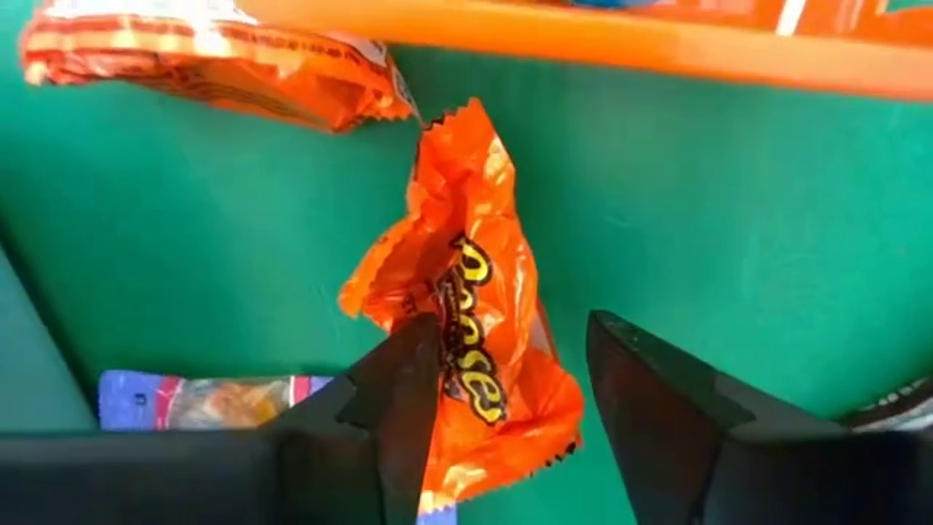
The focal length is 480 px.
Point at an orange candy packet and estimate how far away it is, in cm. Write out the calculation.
Position in the image: (448, 264)
Edges: (409, 186), (515, 480)
Apparent size = sqrt((515 - 409)**2 + (480 - 186)**2) = 313 px
Actual size ~ 6.5 cm
Distance = focal length * actual size / apparent size = 480 * 6.5 / 313 = 10.0 cm
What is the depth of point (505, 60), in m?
0.102
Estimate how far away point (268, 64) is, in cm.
8.4
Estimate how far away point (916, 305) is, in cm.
11.2
